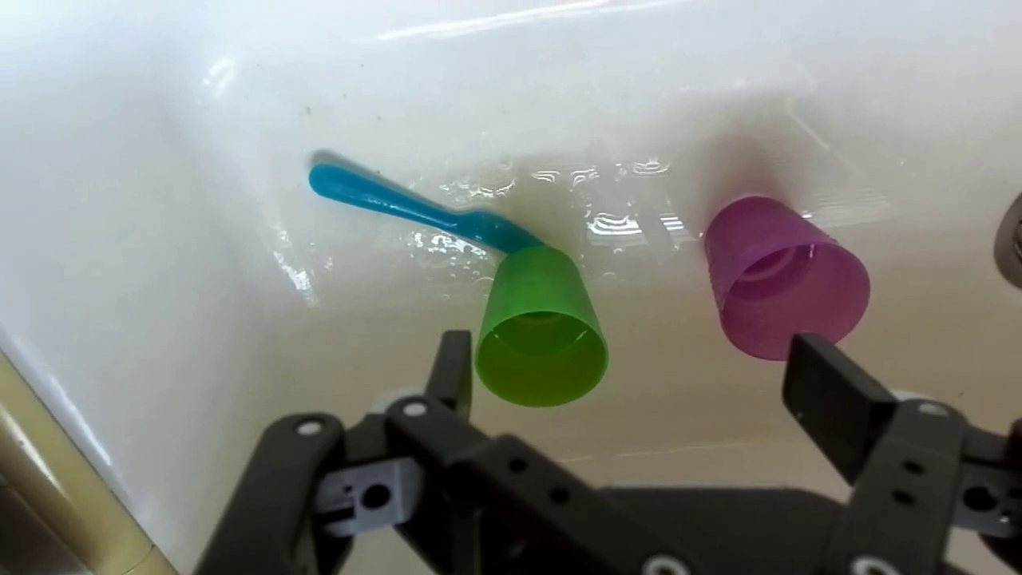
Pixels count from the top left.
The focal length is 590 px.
Prompt: If the bright green tapered plastic cup near (540,352) were exchanged with the purple-magenta tapered plastic cup near (789,280), would the bright green tapered plastic cup near (540,352) have to travel leftward in the camera's view?
Response: no

Prompt: If the arm must approach the bright green tapered plastic cup near (540,352) from the side without crossing over the purple-magenta tapered plastic cup near (789,280) in the image, should it come from the right or left?
Response: left

